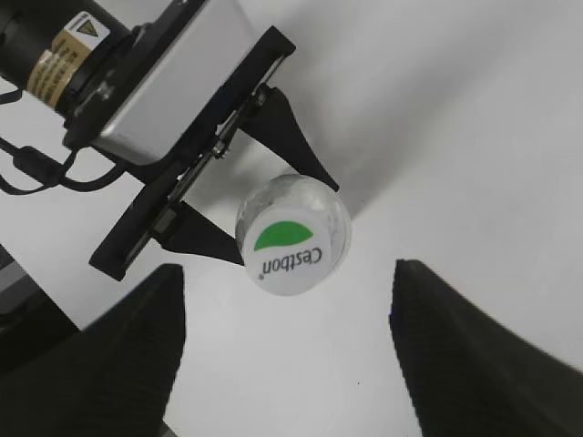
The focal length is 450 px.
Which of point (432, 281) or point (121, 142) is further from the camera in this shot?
point (121, 142)

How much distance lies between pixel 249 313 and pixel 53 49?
221 mm

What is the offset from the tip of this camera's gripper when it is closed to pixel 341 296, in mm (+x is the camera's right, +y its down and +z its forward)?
(36, 44, 210)

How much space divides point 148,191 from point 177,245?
3.1 centimetres

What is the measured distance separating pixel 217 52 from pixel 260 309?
0.225m

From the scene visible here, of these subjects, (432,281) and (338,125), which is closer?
(432,281)

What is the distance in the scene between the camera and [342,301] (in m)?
0.331

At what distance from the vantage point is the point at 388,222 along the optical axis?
0.325 metres

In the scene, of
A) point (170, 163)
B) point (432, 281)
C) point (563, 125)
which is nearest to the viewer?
point (432, 281)

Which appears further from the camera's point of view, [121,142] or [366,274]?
[366,274]

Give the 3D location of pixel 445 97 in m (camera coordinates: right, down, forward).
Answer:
(0.107, -0.073, 0.317)

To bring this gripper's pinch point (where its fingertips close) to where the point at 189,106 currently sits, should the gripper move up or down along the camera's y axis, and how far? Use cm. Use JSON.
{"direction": "up", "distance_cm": 5.8}

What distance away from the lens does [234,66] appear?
159 mm

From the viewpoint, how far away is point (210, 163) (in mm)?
331

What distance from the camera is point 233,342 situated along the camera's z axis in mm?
338

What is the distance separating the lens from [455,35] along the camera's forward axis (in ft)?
1.029

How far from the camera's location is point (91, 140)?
0.144m

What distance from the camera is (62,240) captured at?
1.121 ft

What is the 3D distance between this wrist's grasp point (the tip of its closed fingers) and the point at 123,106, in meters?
0.079

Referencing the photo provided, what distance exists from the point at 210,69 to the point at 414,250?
0.222m

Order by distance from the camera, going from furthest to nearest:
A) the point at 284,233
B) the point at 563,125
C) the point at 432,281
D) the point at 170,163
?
the point at 563,125, the point at 170,163, the point at 284,233, the point at 432,281

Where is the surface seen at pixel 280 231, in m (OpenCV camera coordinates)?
(-0.004, 0.009, 0.140)

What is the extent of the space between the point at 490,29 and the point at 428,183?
0.113 meters

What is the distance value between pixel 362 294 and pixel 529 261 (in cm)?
12.0

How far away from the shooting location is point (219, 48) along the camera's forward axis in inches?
6.01

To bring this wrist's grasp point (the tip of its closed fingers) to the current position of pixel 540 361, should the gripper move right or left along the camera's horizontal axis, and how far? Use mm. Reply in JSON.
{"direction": "right", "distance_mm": 42}

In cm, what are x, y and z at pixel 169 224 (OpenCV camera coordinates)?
(-5.9, 1.1, 21.4)
